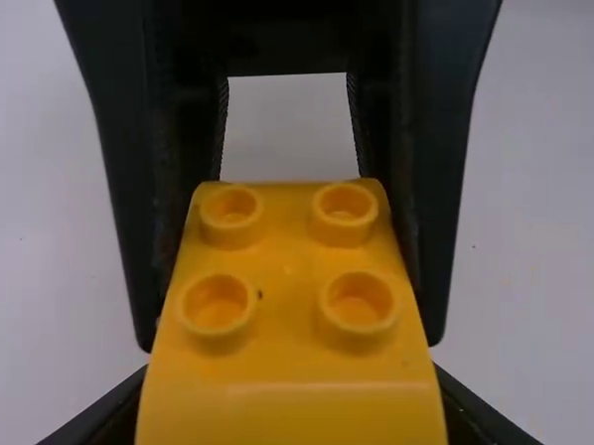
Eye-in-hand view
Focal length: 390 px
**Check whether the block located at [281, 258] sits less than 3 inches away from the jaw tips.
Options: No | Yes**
Yes

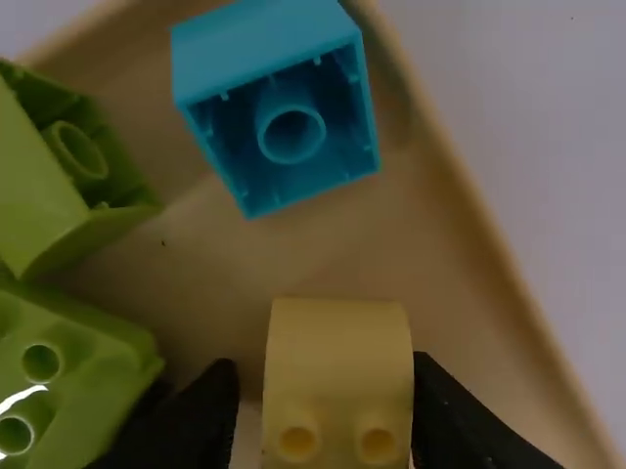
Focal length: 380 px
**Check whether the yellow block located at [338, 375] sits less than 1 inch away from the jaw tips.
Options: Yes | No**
Yes

